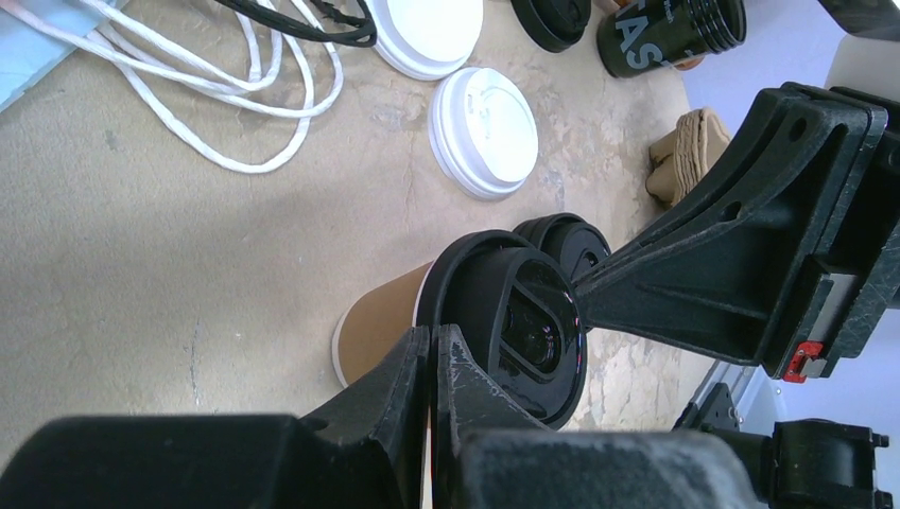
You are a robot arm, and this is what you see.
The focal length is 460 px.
I need to move sideways to line up with the black lid located at (554, 31), and the move is 9.0 cm right.
For the fingertips to be even with the black lid located at (554, 31), the arm must advance 31.5 cm.
